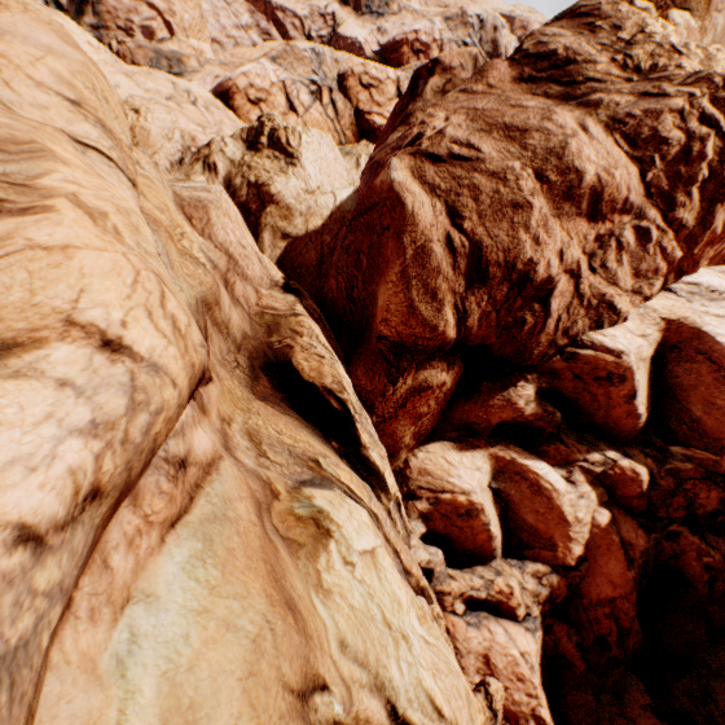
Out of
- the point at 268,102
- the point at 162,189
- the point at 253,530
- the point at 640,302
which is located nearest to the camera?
the point at 253,530

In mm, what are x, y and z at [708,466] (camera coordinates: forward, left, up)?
(12596, -10410, -3154)

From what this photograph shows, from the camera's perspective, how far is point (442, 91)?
19.0 meters

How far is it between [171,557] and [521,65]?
20.6 metres

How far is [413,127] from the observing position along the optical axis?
15.4 m

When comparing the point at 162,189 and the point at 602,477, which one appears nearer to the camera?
the point at 162,189

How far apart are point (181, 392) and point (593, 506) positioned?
13.2 metres

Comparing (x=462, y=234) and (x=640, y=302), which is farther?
(x=640, y=302)

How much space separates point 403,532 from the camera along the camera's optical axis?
12.3 m

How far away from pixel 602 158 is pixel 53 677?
17.6m

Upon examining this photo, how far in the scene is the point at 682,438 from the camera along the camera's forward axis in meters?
13.3

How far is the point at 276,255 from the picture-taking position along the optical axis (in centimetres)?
2320

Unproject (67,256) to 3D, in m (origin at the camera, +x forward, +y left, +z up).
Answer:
(3.95, 2.83, 1.01)

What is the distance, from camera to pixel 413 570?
34.1 ft

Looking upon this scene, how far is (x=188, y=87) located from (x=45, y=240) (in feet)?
126

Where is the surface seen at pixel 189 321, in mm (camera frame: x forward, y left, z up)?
(4758, 2001, 465)

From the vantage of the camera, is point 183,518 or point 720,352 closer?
point 183,518

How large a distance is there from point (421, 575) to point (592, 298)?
1031 cm

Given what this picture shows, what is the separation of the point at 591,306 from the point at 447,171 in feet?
21.5

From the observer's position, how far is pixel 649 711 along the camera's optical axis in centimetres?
1355

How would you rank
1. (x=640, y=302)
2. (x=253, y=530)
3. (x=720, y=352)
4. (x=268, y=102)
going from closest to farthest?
1. (x=253, y=530)
2. (x=720, y=352)
3. (x=640, y=302)
4. (x=268, y=102)

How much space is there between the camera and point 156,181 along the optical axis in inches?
446

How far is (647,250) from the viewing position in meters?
14.7
